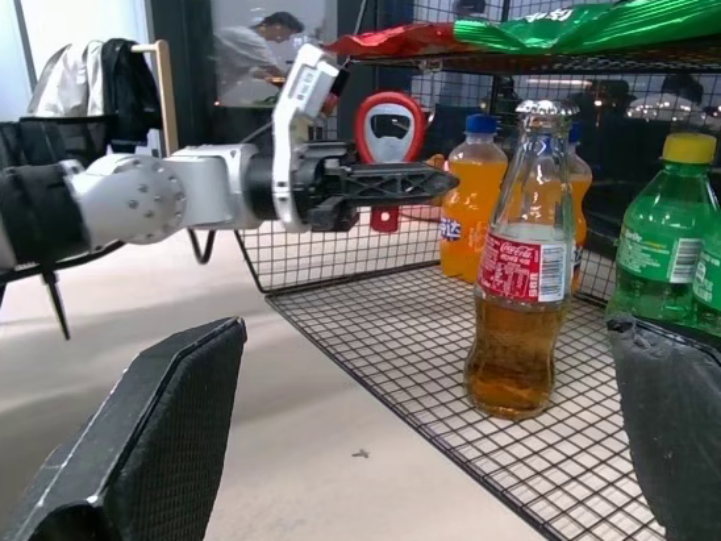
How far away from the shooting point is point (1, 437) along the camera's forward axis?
28.3cm

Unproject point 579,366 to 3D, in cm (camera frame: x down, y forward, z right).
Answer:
(6.7, 35.5, 15.3)

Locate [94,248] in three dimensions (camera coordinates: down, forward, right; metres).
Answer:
(-0.014, 0.326, -0.165)

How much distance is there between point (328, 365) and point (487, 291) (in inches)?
4.92

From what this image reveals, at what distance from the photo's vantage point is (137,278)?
0.512 meters

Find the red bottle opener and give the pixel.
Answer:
(388, 128)

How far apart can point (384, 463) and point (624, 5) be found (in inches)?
9.37

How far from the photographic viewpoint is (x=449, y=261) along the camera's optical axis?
50.7cm

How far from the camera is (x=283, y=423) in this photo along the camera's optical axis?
296mm

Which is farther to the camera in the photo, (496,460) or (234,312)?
(234,312)

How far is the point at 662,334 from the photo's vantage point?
0.082 meters

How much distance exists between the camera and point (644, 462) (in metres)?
0.083

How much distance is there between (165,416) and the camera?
6.7 cm

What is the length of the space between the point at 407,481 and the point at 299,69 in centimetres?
26.0

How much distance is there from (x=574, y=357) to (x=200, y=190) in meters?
0.288

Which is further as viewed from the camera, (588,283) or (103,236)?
(588,283)

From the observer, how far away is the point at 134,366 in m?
0.077

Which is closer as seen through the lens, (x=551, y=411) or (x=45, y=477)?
(x=45, y=477)
